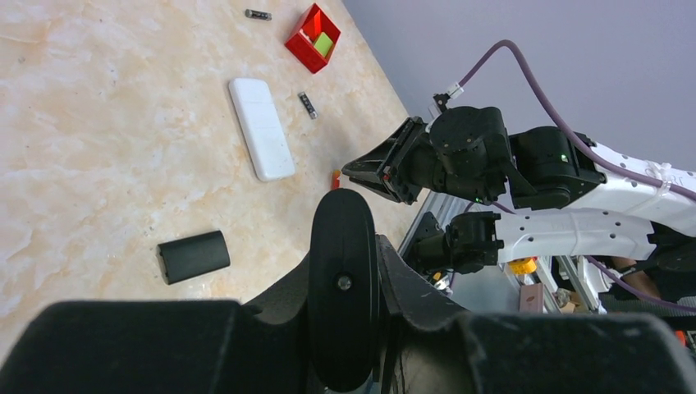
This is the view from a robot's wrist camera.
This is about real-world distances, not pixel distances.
[request] Checking: how far is pixel [455, 22] from pixel [437, 310]? Answer in a sentence.
[reply] distance from pixel [455, 22] to pixel [437, 310] is roughly 726 millimeters
[request] Along the camera's viewing axis, how much farther is pixel [455, 22] than pixel [116, 158]? Answer in a sentence.
[reply] The distance from the camera to pixel [455, 22] exceeds that to pixel [116, 158] by 356 millimeters.
[request] Can you tell how far pixel [278, 206] is from the camera? Answer in a sentence.
[reply] The estimated depth of pixel [278, 206] from the camera is 449 millimeters.
[request] Which is nearest the camera out of pixel [569, 176] and pixel [387, 44]? Answer in a sentence.
[reply] In this photo, of pixel [569, 176] and pixel [387, 44], the one closer to the camera is pixel [569, 176].
[request] how far away is pixel [116, 158] from pixel [333, 368]
Answer in a sentence.
[reply] distance from pixel [333, 368] to pixel [116, 158] is roughly 338 millimeters
[request] What's the range from the camera to pixel [333, 368]? Answer in a sentence.
[reply] The camera is separated from pixel [333, 368] by 78 millimeters.
